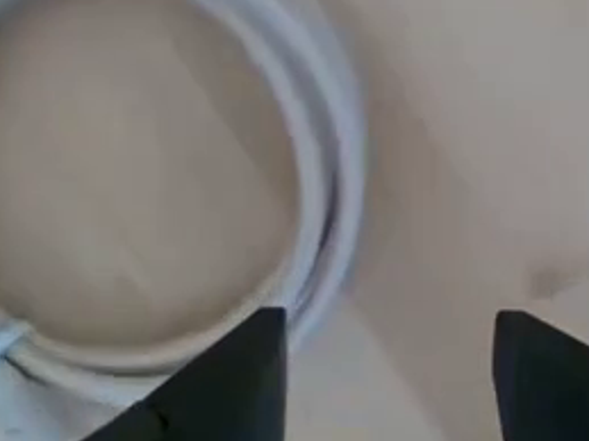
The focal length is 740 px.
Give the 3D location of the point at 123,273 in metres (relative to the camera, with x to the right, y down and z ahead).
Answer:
(-0.052, 0.016, 0.230)

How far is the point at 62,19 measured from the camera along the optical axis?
214mm

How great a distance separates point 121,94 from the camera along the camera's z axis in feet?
0.711

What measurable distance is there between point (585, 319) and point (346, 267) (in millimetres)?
73

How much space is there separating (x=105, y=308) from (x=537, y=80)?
146 mm

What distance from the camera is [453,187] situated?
212mm

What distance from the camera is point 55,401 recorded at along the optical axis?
0.243 metres

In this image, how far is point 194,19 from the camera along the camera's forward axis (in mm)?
210

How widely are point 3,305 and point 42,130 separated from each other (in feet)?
0.191

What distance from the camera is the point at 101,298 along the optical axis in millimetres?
233

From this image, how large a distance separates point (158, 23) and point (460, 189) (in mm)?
99

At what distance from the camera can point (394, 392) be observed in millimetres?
229

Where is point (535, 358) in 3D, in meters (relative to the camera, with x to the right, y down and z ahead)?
(0.029, 0.017, 0.089)

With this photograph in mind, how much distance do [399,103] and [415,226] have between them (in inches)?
1.43

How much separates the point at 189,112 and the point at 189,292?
5.5cm

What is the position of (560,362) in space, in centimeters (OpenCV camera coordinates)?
(3.1, 1.7, 8.5)

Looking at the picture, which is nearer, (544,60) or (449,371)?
(544,60)

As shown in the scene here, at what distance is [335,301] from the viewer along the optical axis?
224 millimetres

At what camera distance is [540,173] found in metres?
0.209
